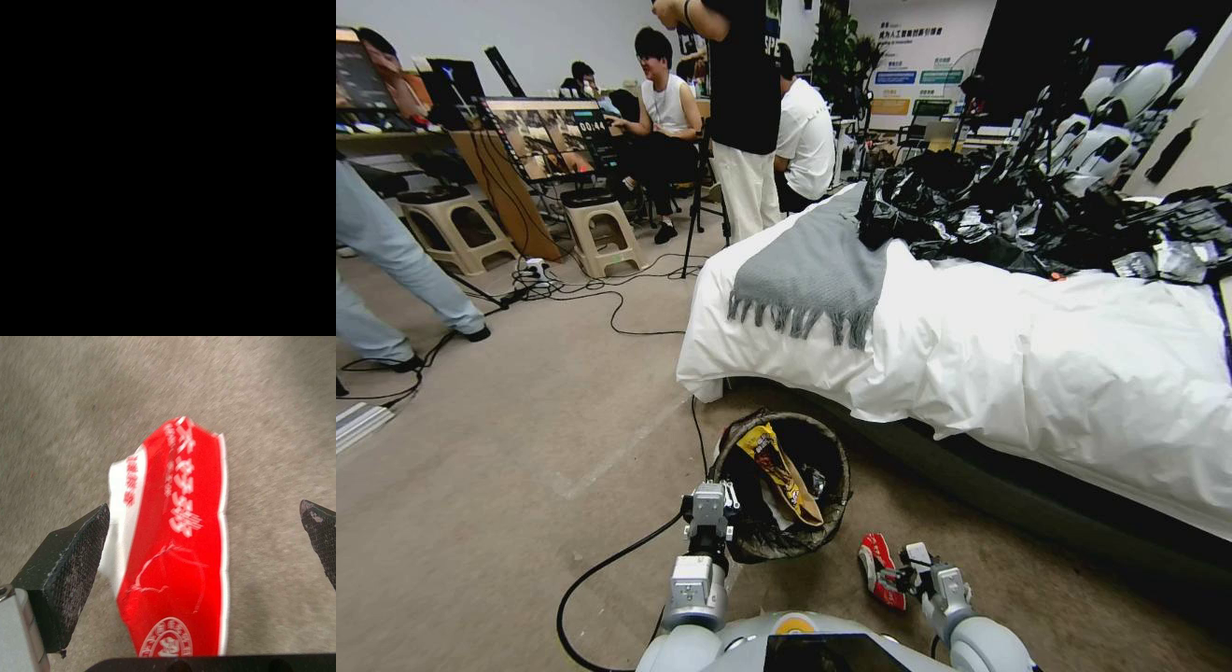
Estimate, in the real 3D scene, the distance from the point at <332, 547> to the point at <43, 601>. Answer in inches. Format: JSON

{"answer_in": 4.4}

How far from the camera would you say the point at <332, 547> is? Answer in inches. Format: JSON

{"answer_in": 3.6}

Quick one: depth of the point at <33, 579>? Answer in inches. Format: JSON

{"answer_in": 3.1}

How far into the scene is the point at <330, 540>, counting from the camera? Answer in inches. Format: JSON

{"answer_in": 3.7}

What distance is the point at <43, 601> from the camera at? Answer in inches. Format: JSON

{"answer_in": 2.9}

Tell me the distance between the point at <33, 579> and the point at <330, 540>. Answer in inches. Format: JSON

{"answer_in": 4.6}

